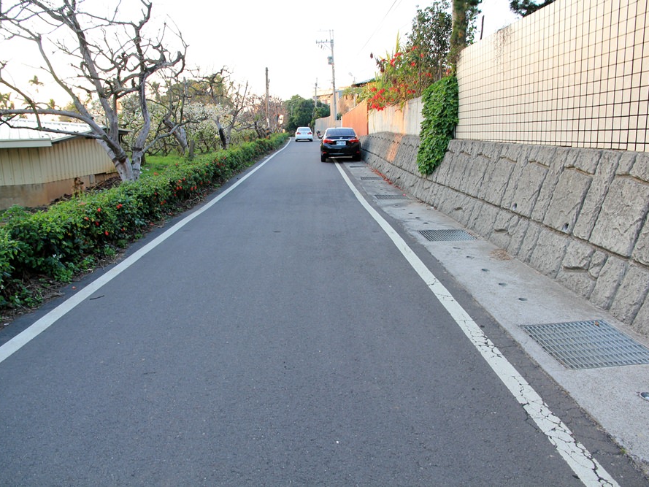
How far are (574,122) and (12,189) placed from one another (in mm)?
16736

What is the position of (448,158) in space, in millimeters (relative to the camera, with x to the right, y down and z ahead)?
(2500, -1709, 10596)

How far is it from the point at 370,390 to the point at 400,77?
14.6 meters

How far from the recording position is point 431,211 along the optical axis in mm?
10296

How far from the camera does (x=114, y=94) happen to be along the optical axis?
1269 cm

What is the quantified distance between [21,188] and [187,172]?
8.09 meters

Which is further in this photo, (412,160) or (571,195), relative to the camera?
(412,160)

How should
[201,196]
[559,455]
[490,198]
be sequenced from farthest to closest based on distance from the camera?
1. [201,196]
2. [490,198]
3. [559,455]

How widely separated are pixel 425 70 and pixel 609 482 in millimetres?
13531

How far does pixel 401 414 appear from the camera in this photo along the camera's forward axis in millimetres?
3182

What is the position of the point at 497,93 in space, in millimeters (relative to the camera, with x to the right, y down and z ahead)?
(2785, -2424, 8486)

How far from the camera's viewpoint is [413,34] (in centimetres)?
1482

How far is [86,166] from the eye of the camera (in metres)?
20.5

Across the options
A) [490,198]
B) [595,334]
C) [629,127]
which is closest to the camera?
[595,334]

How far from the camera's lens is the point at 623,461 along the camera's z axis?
9.04ft

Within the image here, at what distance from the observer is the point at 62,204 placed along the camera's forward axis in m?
7.12

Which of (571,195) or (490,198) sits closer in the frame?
(571,195)

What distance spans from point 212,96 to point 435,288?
652 inches

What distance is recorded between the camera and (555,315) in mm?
4731

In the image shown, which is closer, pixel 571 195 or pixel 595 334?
pixel 595 334

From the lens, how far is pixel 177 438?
2.94 meters

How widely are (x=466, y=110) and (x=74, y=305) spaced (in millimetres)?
7911

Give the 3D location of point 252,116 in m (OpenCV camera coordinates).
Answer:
(-6.00, -10.63, 43.51)
